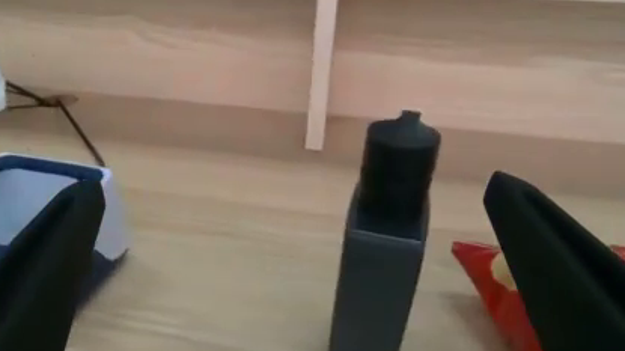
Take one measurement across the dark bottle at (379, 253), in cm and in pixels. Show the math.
Real span ≈ 3.2 cm
Opposite edges: (343, 248), (422, 260)
Span in the image = √((422 − 343)² + (260 − 248)²) = 80 px
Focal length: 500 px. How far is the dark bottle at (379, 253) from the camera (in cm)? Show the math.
Depth = focal length × real span / span in the image = 500 × 3.2 / 80 = 20.0 cm
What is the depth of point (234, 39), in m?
0.58
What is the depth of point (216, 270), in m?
0.35
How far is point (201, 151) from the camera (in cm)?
51.5
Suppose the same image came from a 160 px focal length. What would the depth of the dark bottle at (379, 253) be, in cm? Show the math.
Depth = focal length × real span / span in the image = 160 × 3.2 / 80 = 6.4 cm
